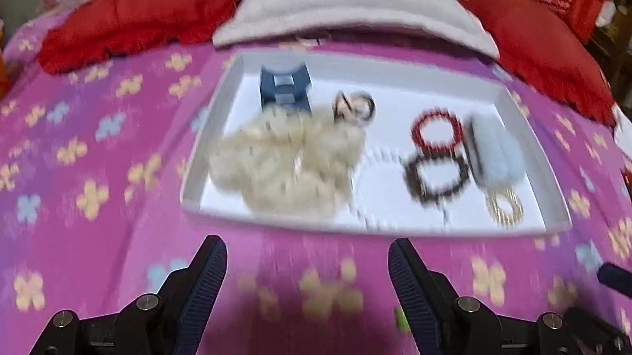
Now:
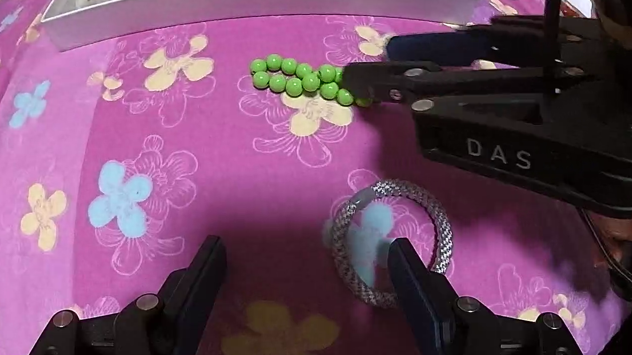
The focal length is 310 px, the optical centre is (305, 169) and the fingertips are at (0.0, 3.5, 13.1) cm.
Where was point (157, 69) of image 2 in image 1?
[312, 295]
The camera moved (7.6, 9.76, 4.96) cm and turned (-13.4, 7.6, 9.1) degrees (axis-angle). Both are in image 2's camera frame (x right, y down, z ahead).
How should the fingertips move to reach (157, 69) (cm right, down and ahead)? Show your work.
Same point in image 1: (312, 295)
Lens distortion: too large to triangulate
Depth by eye ≈ 16.4 cm
Right of the camera ≈ -9.0 cm
Down from the camera ≈ -6.0 cm
Offset = (right, down, depth) − fingertips = (-9.0, -6.0, 16.4) − (0.0, 3.5, 13.1) = (-9.0, -9.5, 3.3) cm
Would closing now pinch that exact spot? no
